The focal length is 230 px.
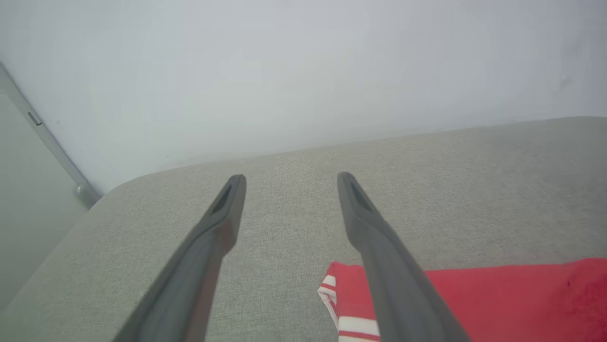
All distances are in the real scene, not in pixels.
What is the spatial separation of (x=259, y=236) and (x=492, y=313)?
24.0 cm

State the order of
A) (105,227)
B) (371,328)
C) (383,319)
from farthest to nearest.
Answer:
1. (105,227)
2. (371,328)
3. (383,319)

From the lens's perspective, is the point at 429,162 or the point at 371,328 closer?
the point at 371,328

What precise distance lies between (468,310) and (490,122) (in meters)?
0.657

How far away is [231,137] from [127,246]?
38.3cm

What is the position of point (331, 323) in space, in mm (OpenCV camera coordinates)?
(24, 141, 201)

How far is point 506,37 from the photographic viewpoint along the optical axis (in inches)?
20.94

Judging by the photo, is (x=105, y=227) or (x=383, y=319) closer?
(x=383, y=319)

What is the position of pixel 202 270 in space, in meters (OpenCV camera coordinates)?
(-0.030, 0.032, 0.068)

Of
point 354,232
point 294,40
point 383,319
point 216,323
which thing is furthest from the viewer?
point 294,40

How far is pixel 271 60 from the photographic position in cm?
53.1

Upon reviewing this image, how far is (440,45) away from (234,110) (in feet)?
1.702

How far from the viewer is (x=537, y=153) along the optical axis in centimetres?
36.3

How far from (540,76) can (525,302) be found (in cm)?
69.4

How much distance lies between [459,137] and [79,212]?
3.323 feet

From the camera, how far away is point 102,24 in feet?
1.534

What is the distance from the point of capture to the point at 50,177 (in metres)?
0.582

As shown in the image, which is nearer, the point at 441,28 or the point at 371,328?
the point at 371,328

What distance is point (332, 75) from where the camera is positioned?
0.557m

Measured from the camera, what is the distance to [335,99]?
590 mm

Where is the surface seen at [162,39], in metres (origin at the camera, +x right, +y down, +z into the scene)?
(-0.309, -0.270, 0.494)

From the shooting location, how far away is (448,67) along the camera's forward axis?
22.15 inches

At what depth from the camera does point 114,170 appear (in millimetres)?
682
